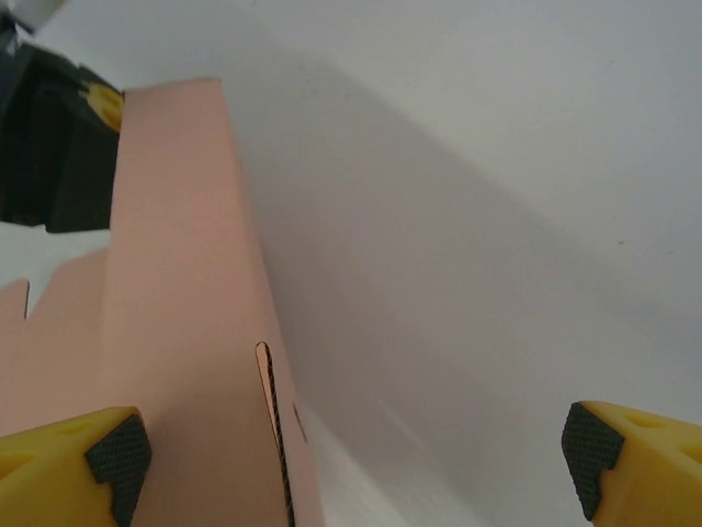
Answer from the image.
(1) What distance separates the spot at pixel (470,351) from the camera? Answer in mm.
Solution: The spot at pixel (470,351) sits about 216 mm away.
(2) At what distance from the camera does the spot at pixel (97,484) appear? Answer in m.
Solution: About 0.080 m from the camera.
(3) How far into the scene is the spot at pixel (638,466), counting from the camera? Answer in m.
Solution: I'd estimate 0.074 m.
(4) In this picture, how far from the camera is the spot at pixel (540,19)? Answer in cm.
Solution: Estimated at 25.4 cm.
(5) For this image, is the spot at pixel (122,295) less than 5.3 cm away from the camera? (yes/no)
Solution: No
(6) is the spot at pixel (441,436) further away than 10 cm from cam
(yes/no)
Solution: Yes
